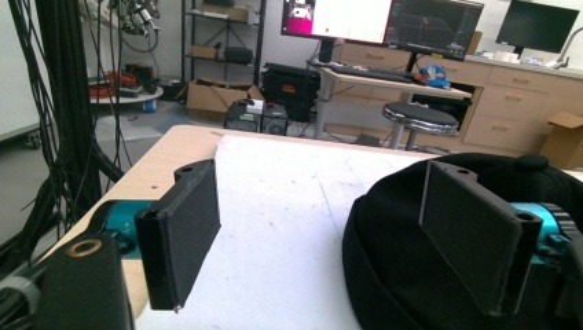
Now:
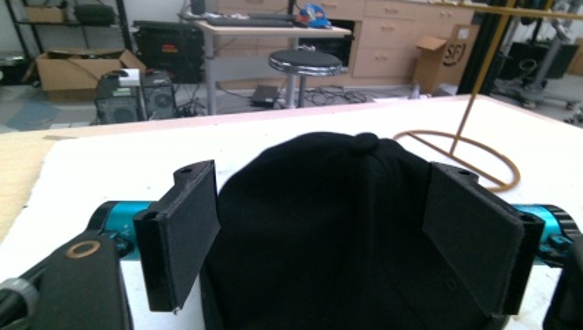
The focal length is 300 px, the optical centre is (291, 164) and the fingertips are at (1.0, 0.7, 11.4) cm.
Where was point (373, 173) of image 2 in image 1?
[544, 185]
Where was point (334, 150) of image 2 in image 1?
[497, 165]
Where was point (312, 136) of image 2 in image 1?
[472, 154]
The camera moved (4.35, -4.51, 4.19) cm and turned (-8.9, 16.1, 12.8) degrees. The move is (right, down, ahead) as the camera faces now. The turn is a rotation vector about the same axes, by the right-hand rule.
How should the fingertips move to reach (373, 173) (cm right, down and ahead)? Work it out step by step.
Match in image 1: (544, 185)
Lens distortion: small
Corrected for the turn = (544, 185) rotated by (8.9, -16.1, -12.8) degrees = (421, 99)
Parallax in y = 99 - 173 = -74 px
Pixels from centre = 99 - 164 = -65 px
Depth = (focal length · move down - pixels from centre · move ahead) / parallax = (300 · (-4.51) - (-65) · 4.19) / (-74) = (-1353 - (-272.35)) / (-74) = -1080.65 / (-74) = 14.6 cm
Right of the camera = (x - centre x) · depth / focal length = (373 - 291) · 14.6 / 300 = 4.0 cm
Down from the camera = (y - centre y) · depth / focal length = (173 - 164) · 14.6 / 300 = 0.4 cm
Offset = (right, down, depth) - fingertips = (4.0, 0.4, 14.6) - (1.0, 0.7, 11.4) = (3.0, -0.3, 3.2) cm
Would the fingertips close on that exact spot? no
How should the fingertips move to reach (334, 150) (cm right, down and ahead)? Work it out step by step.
Match in image 1: (497, 165)
Lens distortion: small
Corrected for the turn = (497, 165) rotated by (8.9, -16.1, -12.8) degrees = (385, 89)
Parallax in y = 89 - 150 = -61 px
Pixels from centre = 89 - 164 = -75 px
Depth = (focal length · move down - pixels from centre · move ahead) / parallax = (300 · (-4.51) - (-75) · 4.19) / (-61) = (-1353 - (-314.25)) / (-61) = -1038.75 / (-61) = 17.0 cm
Right of the camera = (x - centre x) · depth / focal length = (334 - 291) · 17.0 / 300 = 2.4 cm
Down from the camera = (y - centre y) · depth / focal length = (150 - 164) · 17.0 / 300 = -0.8 cm
Offset = (right, down, depth) - fingertips = (2.4, -0.8, 17.0) - (1.0, 0.7, 11.4) = (1.4, -1.5, 5.6) cm
Would the fingertips close on that exact spot? no
